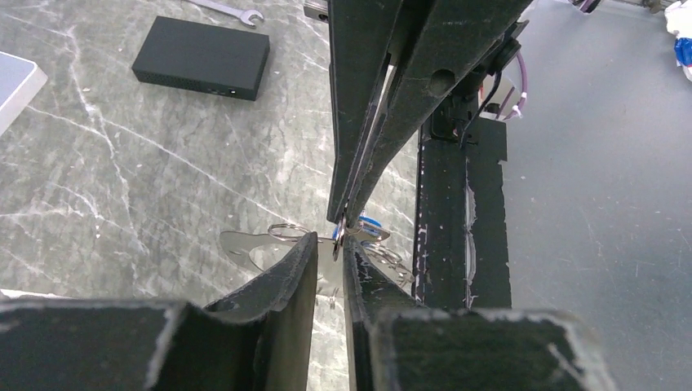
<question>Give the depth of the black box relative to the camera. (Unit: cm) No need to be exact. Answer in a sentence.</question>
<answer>The camera sees the black box at a depth of 47 centimetres.</answer>
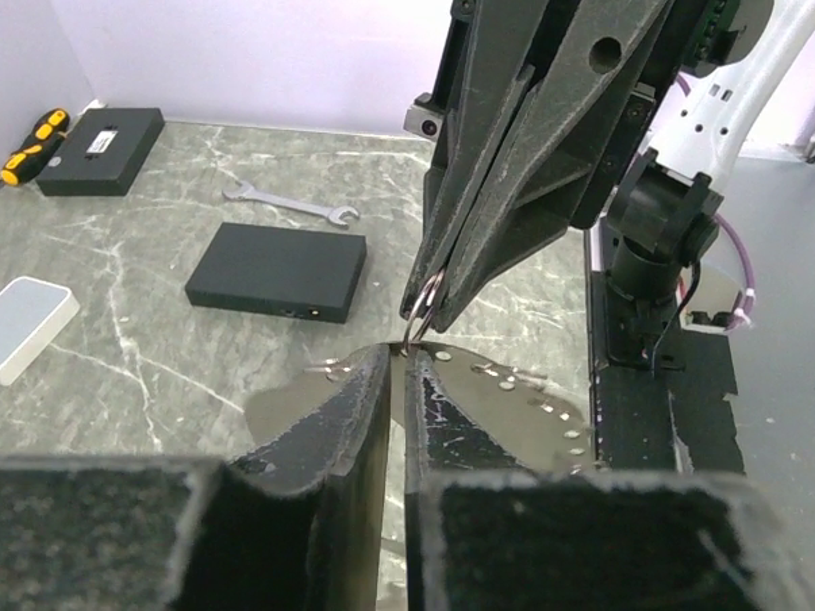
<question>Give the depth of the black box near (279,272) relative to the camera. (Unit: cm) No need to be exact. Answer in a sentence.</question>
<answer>The camera sees the black box near (279,272) at a depth of 58 centimetres.</answer>
